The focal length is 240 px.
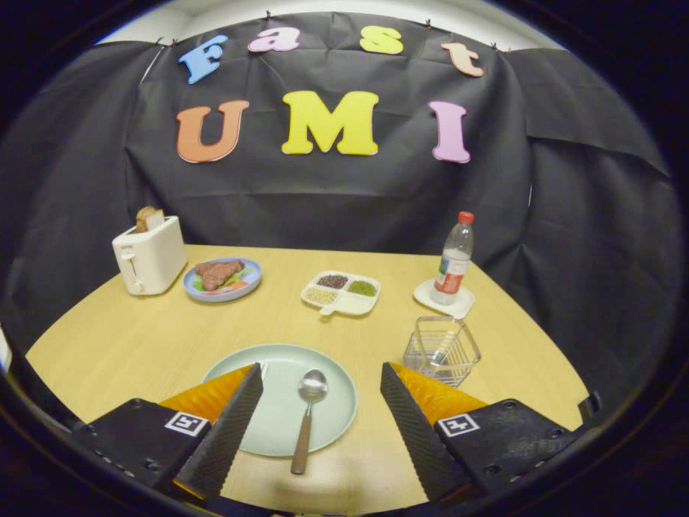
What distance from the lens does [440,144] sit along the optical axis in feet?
2.567

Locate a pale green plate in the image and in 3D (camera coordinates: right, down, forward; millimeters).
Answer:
(284, 360), at (-85, 168, 307)

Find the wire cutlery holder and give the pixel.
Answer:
[442,350]

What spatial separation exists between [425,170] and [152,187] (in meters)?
1.108

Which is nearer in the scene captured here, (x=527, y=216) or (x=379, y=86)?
(x=379, y=86)

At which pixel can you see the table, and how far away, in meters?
[144, 338], 0.292 meters

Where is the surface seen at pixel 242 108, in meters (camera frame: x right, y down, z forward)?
(-0.369, -0.651, 0.663)

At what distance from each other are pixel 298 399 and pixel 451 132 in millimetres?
1047

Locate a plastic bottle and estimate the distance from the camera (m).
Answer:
(455, 262), 0.459 m

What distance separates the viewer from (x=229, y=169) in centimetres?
76.1

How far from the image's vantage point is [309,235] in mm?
904

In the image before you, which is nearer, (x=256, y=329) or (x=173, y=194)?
(x=256, y=329)

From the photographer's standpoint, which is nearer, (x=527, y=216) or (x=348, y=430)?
(x=348, y=430)

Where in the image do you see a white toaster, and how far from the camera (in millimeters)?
[149, 256], 384 millimeters

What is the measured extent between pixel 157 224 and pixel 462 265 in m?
0.707

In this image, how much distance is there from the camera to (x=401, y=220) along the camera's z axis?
2.983ft

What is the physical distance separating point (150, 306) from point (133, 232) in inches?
8.31

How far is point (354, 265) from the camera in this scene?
0.687m

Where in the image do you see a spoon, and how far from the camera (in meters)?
(307,415), 0.225 meters

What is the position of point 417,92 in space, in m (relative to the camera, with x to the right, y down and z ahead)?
(0.303, -0.757, 0.687)

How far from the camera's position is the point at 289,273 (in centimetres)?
60.7

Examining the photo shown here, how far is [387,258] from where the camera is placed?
759mm

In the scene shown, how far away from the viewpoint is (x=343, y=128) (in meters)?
0.754
